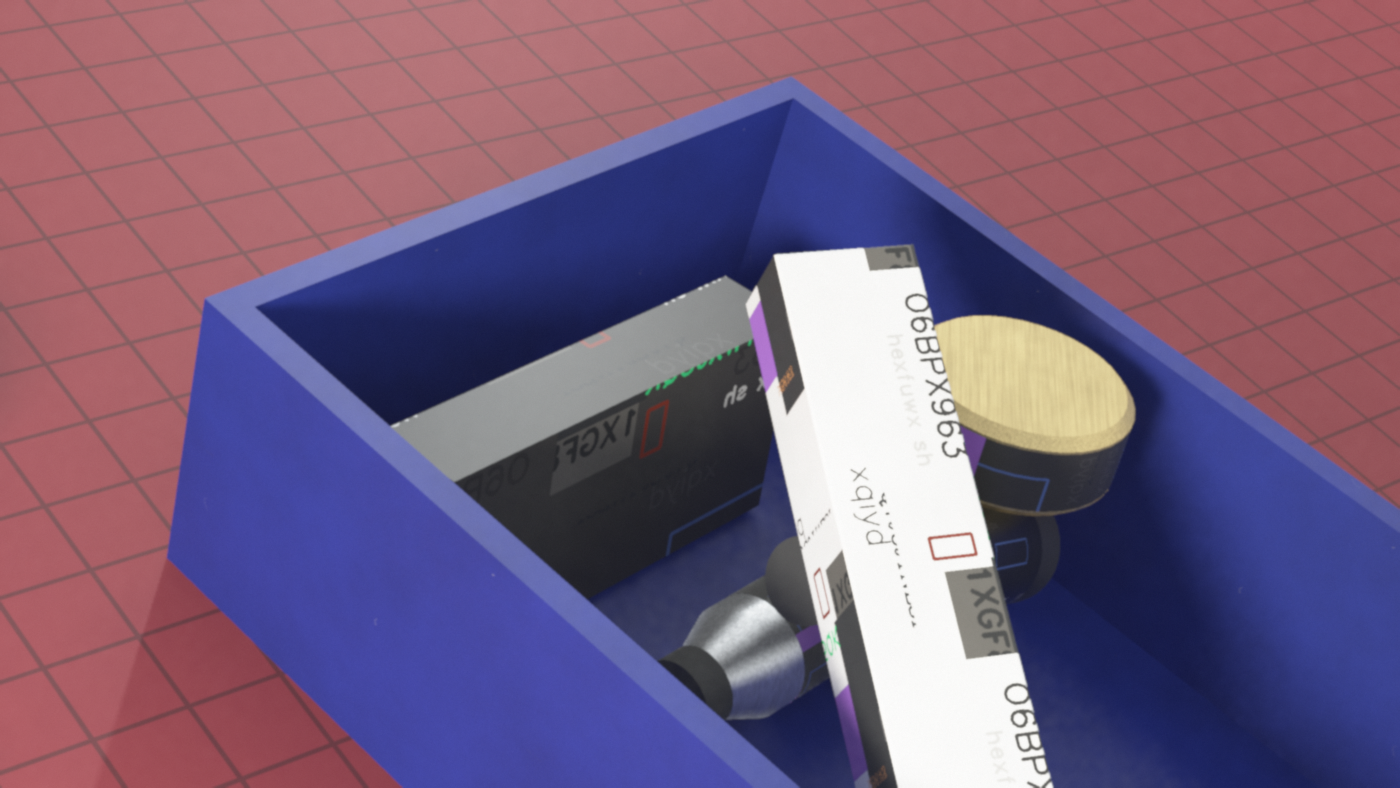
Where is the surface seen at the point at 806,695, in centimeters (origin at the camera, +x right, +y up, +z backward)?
(3.9, -11.1, -91.4)

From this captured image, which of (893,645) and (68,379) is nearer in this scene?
(893,645)

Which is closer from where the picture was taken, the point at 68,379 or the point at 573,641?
the point at 573,641

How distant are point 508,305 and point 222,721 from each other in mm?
197

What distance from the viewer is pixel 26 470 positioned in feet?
2.988

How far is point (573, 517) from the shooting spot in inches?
34.80

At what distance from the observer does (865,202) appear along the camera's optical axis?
99.9 cm

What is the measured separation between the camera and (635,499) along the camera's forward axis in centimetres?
91.0

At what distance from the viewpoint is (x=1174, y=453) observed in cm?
93.6

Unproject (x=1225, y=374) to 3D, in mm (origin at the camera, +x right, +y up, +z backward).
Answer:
(242, 9, -1145)

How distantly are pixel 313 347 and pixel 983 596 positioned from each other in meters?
0.252

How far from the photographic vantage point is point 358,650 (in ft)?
2.717

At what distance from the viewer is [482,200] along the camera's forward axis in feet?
2.955

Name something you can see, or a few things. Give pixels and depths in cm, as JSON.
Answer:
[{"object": "can", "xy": [1034, 414], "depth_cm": 87.7}]

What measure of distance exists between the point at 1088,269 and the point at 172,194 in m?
0.430

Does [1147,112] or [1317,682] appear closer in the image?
[1317,682]

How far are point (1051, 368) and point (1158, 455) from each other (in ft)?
0.217

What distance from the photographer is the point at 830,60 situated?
1.278m
